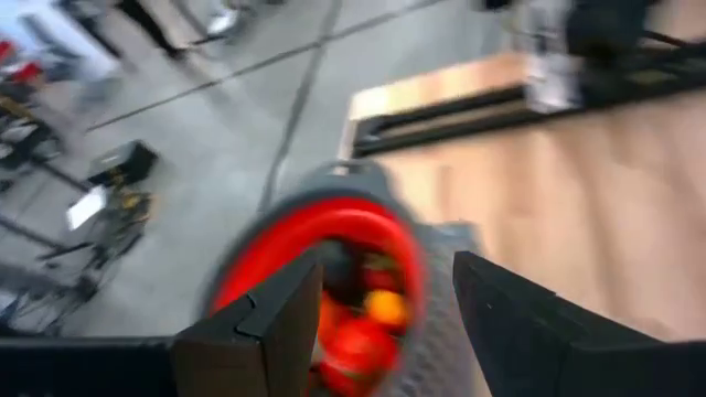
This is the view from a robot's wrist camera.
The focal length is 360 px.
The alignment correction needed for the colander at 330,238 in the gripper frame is 3 cm left and 8 cm down.
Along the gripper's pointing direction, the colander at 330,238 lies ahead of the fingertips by 18 cm.
